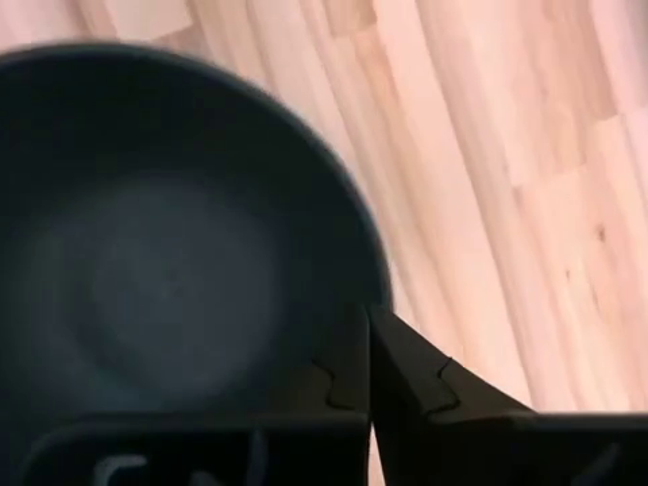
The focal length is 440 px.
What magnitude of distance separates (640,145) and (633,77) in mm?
39

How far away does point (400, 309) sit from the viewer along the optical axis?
10.30 inches

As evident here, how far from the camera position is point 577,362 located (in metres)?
0.268

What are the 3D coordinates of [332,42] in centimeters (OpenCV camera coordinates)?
(0.5, -11.1, 24.3)

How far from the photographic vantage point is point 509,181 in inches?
9.98

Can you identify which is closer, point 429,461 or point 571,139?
point 429,461

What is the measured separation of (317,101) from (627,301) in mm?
223

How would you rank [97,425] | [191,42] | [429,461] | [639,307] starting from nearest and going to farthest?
[97,425] → [429,461] → [191,42] → [639,307]

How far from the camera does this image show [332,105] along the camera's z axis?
247 mm

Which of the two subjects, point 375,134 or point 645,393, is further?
point 645,393

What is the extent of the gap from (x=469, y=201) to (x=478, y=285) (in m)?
0.051

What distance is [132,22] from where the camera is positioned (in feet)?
0.791

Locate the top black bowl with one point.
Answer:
(118, 270)

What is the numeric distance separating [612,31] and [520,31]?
0.174ft

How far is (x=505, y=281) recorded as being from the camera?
0.855 feet

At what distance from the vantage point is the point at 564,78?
24.7 centimetres

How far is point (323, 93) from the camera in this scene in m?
0.246

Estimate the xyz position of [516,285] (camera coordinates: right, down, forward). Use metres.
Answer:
(0.116, 0.026, 0.261)
